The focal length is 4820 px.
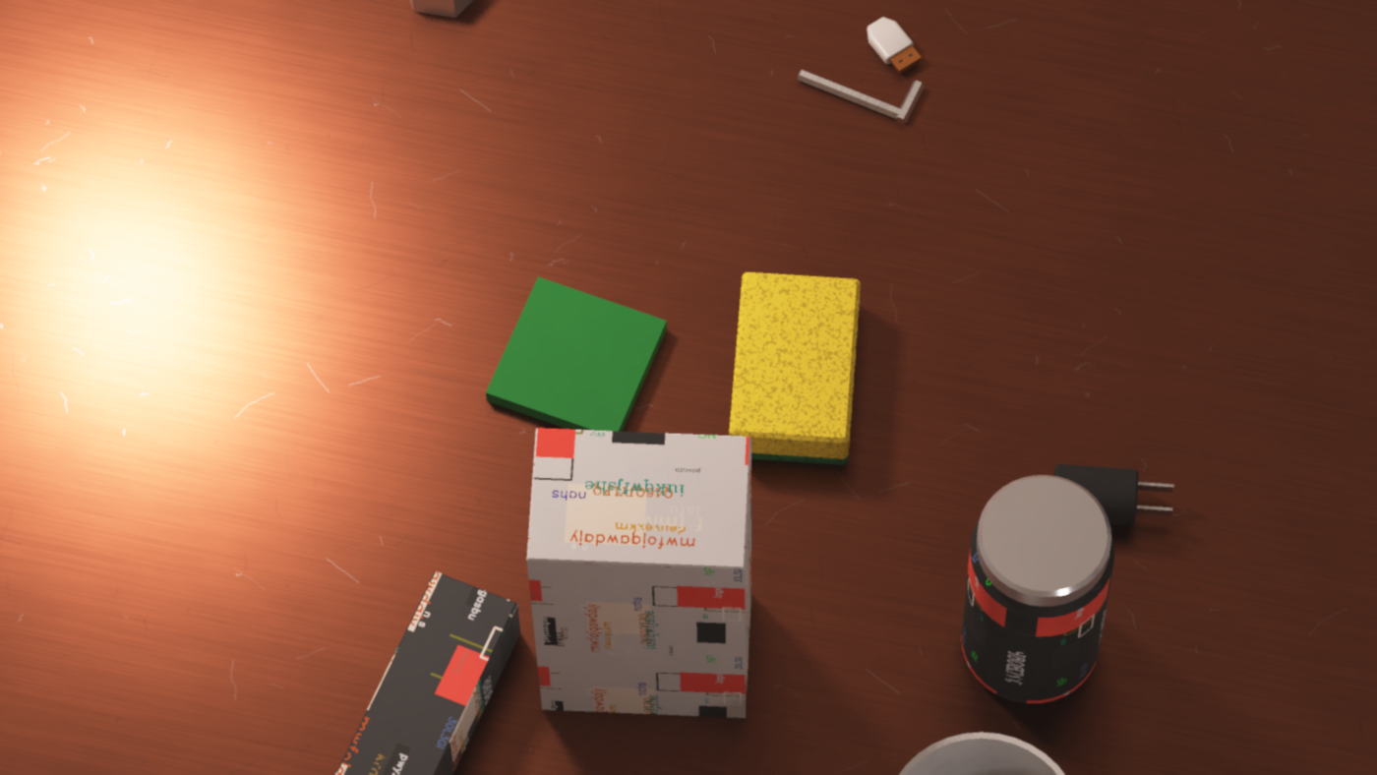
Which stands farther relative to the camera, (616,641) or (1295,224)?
(1295,224)

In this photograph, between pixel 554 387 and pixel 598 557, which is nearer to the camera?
pixel 598 557

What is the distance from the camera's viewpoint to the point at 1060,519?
2229 mm

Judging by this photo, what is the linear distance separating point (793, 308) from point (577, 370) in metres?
0.112

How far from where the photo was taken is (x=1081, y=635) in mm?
2264

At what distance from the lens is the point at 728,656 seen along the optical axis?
2.259 m

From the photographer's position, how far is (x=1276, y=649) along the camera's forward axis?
2340 millimetres

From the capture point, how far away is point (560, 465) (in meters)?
2.190

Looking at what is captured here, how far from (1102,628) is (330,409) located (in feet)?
1.325

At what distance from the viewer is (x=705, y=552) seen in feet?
7.120

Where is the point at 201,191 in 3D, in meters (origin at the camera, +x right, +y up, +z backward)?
(-0.249, 0.100, -2.458)

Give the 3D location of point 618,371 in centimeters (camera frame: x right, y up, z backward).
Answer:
(-3.5, 0.8, -240.0)

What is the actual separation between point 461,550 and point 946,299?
27.8 centimetres

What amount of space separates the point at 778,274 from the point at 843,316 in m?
0.040

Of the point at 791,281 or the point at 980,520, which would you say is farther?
the point at 791,281

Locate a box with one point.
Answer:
(641, 571)

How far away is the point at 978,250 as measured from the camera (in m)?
2.438

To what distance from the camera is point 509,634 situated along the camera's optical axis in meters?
2.326

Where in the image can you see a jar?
[1037, 589]
